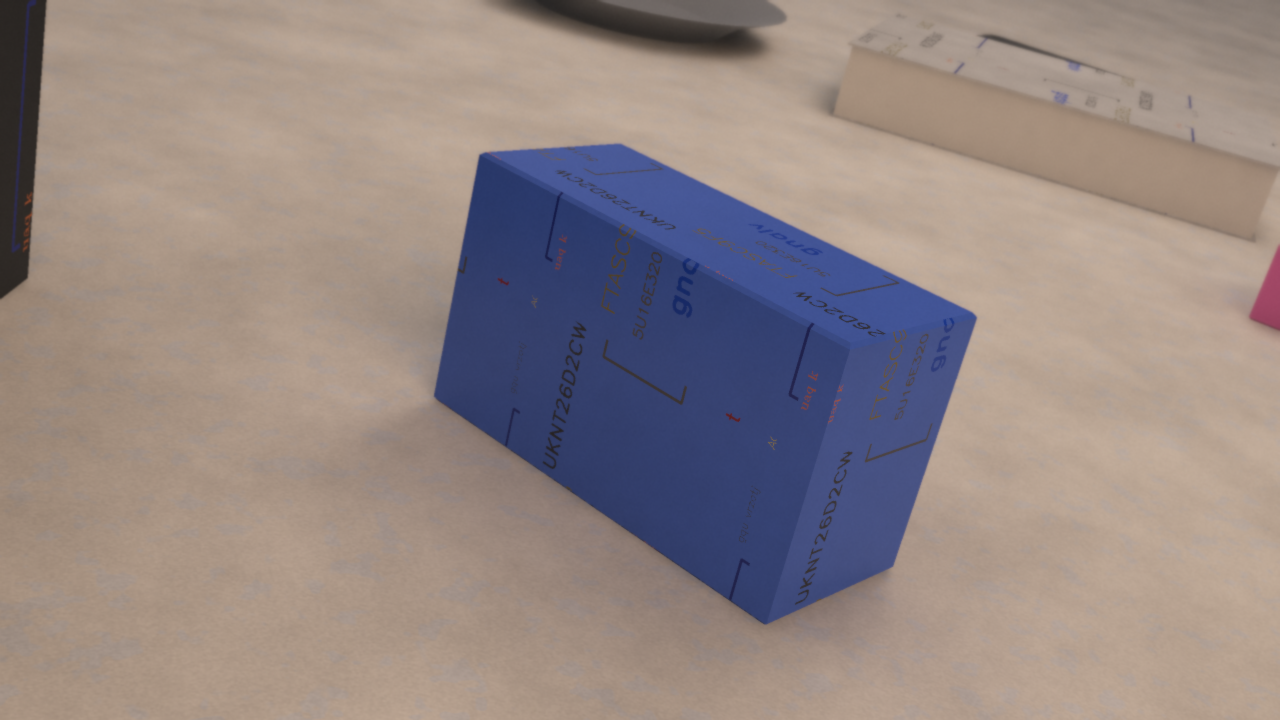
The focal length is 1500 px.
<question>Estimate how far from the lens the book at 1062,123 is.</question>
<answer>62.4 cm</answer>
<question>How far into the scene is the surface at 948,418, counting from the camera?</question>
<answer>36.8 cm</answer>
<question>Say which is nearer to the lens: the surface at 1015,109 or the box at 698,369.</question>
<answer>the box at 698,369</answer>
